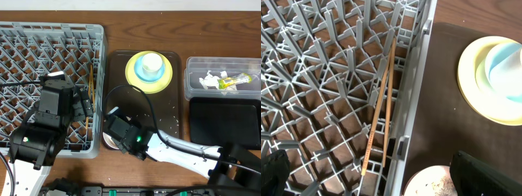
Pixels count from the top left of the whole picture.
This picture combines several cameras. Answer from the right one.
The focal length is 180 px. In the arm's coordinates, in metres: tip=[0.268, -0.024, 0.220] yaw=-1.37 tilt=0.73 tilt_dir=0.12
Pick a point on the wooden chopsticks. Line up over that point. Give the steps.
Wooden chopsticks: pixel (378, 109)
Where the gripper would land: (357, 151)
Error right in the picture: about 0.035 m
Error up in the picture: about 0.071 m
Picture right, in the arm's axes = (cos(yaw), sin(yaw)) = (cos(-1.37), sin(-1.37)) = (0.199, -0.980)
Picture up, in the arm's axes = (-sin(yaw), cos(yaw)) = (0.980, 0.199)
Move = error right * picture right + error up * picture up = 0.035 * (0.199, -0.980) + 0.071 * (0.980, 0.199) = (0.077, -0.020) m
Goal = tip + move = (0.268, -0.024) + (0.077, -0.020) = (0.345, -0.044) m
Length of the move = sqrt(0.077^2 + (-0.020)^2) = 0.080 m
Already lined up (within 0.02 m)? 0.080 >= 0.02, so no
